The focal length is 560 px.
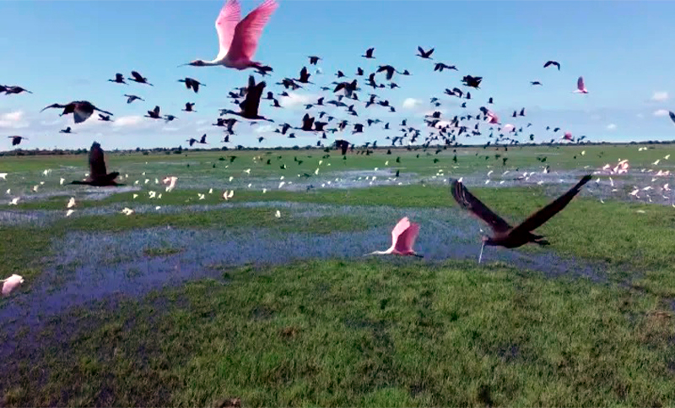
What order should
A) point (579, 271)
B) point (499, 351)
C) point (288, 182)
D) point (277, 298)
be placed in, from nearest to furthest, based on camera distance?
1. point (499, 351)
2. point (277, 298)
3. point (579, 271)
4. point (288, 182)

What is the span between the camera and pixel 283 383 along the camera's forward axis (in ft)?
29.6

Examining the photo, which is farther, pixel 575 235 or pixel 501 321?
pixel 575 235

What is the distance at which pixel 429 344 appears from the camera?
34.6ft

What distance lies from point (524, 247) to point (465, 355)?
31.9ft

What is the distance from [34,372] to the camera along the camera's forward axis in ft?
31.8

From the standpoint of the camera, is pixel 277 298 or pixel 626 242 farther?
pixel 626 242

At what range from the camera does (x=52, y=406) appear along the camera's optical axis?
28.3 feet

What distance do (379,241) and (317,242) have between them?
2.33 m

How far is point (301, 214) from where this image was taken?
90.7 feet

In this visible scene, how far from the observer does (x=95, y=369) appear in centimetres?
972

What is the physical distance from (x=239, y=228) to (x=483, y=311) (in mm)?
13520

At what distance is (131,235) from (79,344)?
1217 centimetres

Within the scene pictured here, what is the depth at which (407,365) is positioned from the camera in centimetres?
970

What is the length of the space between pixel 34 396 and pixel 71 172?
57158 mm

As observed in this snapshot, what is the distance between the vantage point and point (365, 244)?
66.7 ft

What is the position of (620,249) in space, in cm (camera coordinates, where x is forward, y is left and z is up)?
(1870, -952, -153)

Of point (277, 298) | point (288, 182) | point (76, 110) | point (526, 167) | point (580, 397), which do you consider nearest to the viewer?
point (76, 110)

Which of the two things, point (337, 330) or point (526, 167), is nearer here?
point (337, 330)

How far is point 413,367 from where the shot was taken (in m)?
9.60

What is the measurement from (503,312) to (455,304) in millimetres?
1108

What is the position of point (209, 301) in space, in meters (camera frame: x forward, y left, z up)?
(13.41, 3.08, -2.34)

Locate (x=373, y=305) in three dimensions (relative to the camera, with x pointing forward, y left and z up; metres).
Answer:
(12.88, -0.83, -2.35)
